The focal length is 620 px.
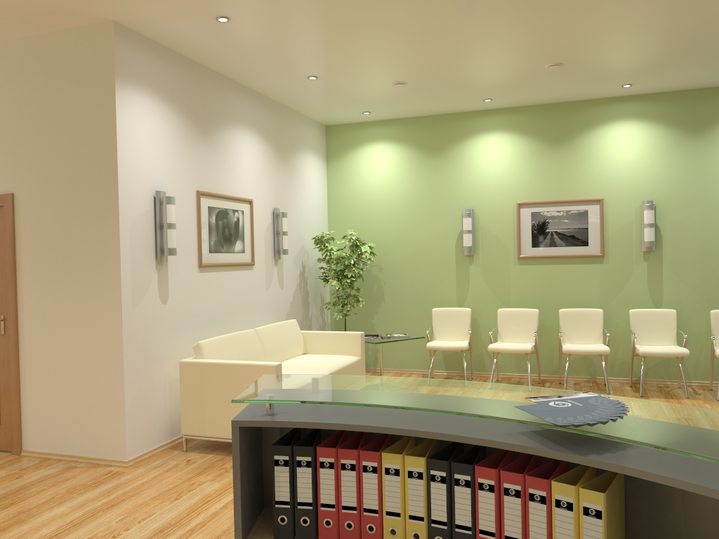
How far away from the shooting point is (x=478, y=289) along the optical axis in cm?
786

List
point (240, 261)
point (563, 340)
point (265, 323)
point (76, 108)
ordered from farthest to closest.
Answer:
point (563, 340) > point (265, 323) > point (240, 261) > point (76, 108)

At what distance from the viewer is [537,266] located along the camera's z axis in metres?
7.61

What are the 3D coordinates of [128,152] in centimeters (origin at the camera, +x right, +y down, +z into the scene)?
(-177, -90, 477)

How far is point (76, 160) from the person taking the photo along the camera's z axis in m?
4.79

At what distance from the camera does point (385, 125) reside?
8.22 m

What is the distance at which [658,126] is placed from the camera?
7125mm

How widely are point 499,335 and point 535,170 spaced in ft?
6.74

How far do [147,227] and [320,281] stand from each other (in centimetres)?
353

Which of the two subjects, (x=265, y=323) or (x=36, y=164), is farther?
(x=265, y=323)

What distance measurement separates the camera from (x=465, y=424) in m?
1.71

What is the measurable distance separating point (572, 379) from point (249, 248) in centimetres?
414

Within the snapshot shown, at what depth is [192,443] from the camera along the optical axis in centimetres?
525

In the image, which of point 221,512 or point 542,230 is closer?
point 221,512

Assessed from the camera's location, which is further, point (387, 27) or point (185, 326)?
point (185, 326)

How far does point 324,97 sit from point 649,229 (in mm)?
3969

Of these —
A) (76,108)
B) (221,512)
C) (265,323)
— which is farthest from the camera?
(265,323)

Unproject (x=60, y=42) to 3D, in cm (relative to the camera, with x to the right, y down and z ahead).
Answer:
(-231, -175, 481)

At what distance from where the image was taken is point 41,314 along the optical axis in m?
4.94

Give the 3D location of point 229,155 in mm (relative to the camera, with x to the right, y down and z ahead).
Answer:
(-1281, -1128, 6155)

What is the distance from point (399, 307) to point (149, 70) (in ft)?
14.5

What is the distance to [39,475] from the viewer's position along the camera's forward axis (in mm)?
4553

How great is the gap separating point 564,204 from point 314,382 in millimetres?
6155
